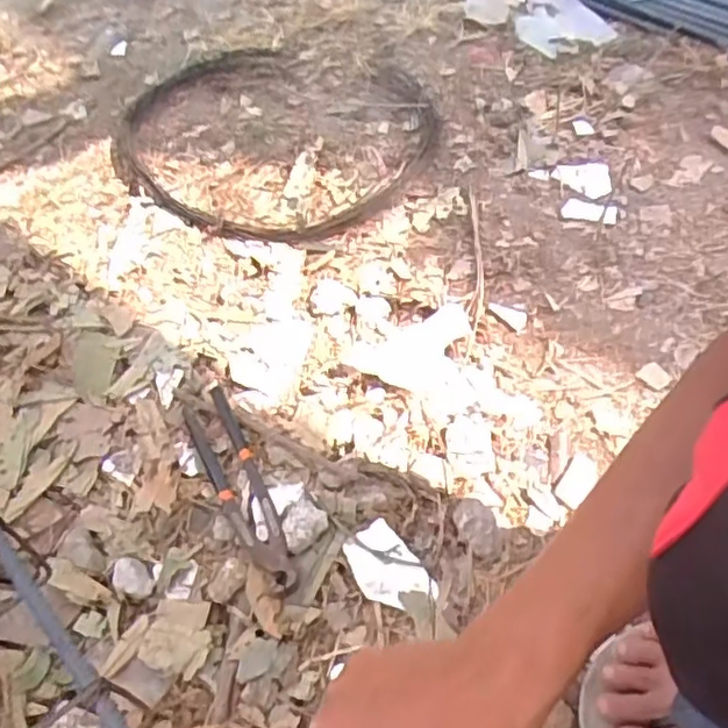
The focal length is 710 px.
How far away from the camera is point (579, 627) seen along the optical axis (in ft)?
1.055

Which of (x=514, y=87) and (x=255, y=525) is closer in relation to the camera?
(x=255, y=525)

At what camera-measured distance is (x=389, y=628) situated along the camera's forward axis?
0.563 metres

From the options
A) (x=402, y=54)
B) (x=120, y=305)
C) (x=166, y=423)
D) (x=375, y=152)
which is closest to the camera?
(x=166, y=423)

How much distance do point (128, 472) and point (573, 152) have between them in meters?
0.617

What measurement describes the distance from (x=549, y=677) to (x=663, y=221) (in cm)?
61.4

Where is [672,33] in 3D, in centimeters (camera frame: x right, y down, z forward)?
(40.0, -42.9, 92.1)

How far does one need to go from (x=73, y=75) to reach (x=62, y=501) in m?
0.642

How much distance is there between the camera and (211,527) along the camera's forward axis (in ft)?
2.046

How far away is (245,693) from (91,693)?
16.2 centimetres

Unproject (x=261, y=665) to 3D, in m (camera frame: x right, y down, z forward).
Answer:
(-0.078, 0.230, 0.541)

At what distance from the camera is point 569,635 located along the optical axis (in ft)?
1.056

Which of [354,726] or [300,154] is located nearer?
[354,726]

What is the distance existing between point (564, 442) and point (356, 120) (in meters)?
0.478

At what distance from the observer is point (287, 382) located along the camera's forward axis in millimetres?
707

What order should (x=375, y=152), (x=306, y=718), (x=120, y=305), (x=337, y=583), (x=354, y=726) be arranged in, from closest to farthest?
1. (x=354, y=726)
2. (x=306, y=718)
3. (x=337, y=583)
4. (x=120, y=305)
5. (x=375, y=152)

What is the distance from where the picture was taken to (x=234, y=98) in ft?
3.023

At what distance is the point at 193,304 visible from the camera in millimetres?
779

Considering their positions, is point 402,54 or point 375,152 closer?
point 375,152

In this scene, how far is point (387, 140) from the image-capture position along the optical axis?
2.823ft

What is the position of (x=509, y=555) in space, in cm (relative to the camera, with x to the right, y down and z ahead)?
(11.9, 15.6, 58.1)

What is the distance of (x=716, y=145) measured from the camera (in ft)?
2.791

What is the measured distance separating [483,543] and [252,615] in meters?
0.194
